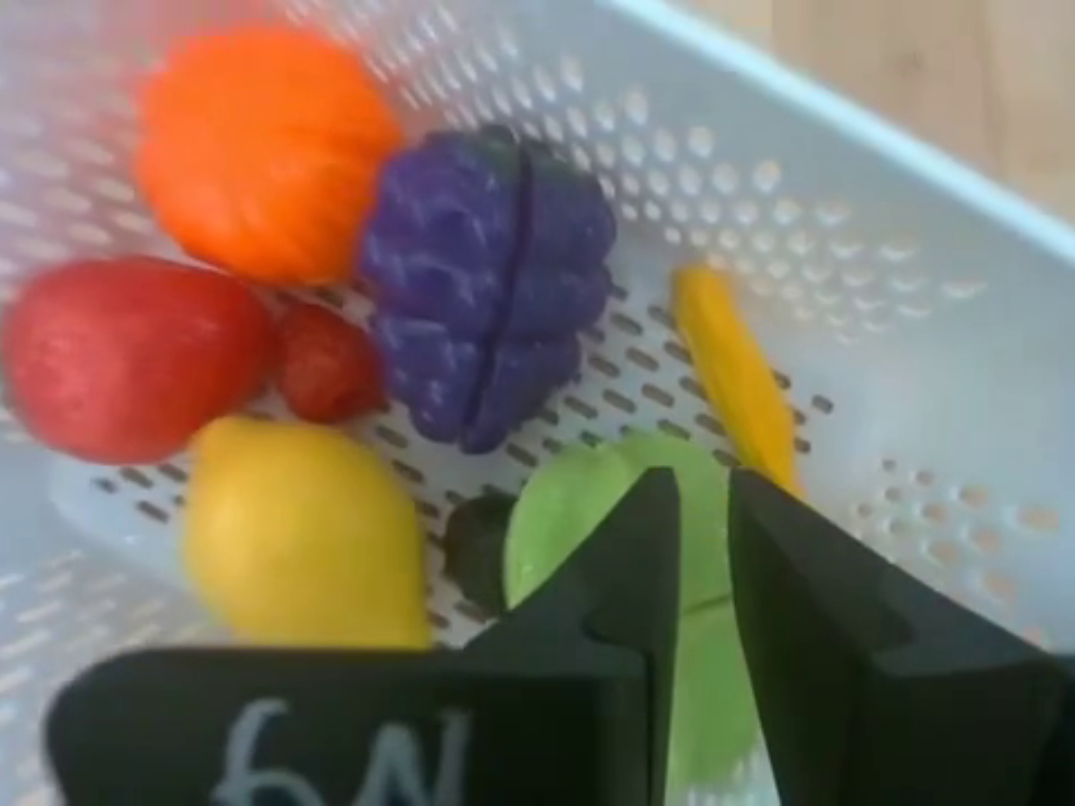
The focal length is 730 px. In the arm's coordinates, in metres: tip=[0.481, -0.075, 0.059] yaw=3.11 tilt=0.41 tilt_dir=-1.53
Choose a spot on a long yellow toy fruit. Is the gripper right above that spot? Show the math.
Long yellow toy fruit: at (735, 377)
Where the gripper would land: (685, 501)
Error right in the image ≈ 0.011 m
Error up in the image ≈ 0.025 m
Image right, in the arm's axes = (cos(yaw), sin(yaw)) = (cos(3.11), sin(3.11)) = (-1.000, 0.032)
Image up, in the arm's axes = (-sin(yaw), cos(yaw)) = (-0.032, -1.000)
Move = error right × image right + error up × image up = 0.011 × (-1.000, 0.032) + 0.025 × (-0.032, -1.000) = (-0.012, -0.025) m
New position = tip + move = (0.481, -0.075) + (-0.012, -0.025) = (0.469, -0.100) m
Length of the move = √((-0.012)² + (-0.025)²) = 0.028 m
Lined up (within 0.02 m)? 0.028 ≥ 0.02, so no
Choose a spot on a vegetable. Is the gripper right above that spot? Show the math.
Vegetable: at (133, 334)
Where the gripper would land: (685, 501)
Error right in the image ≈ -0.105 m
Error up in the image ≈ 0.031 m
Image right, in the arm's axes = (cos(yaw), sin(yaw)) = (cos(3.11), sin(3.11)) = (-1.000, 0.032)
Image up, in the arm's axes = (-sin(yaw), cos(yaw)) = (-0.032, -1.000)
Move = error right × image right + error up × image up = -0.105 × (-1.000, 0.032) + 0.031 × (-0.032, -1.000) = (0.104, -0.034) m
New position = tip + move = (0.481, -0.075) + (0.104, -0.034) = (0.585, -0.109) m
Length of the move = √(0.104² + (-0.034)²) = 0.109 m
Lined up (within 0.02 m)? 0.109 ≥ 0.02, so no
